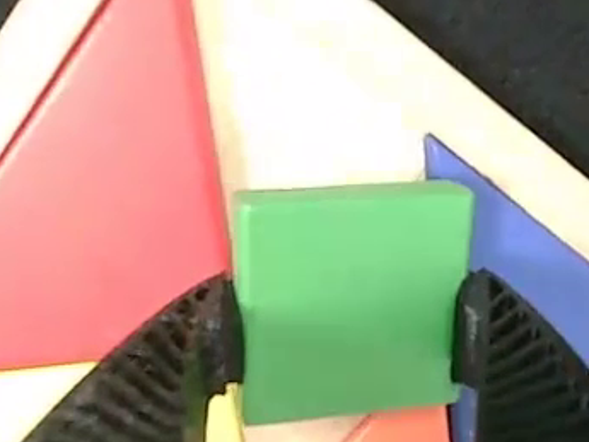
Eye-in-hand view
From the viewpoint of this photo, the green square is 12.3 cm away.
To fit around the green square, the fingers should spread 3.5 cm.
The large red triangle appears at a camera distance of 13.6 cm.
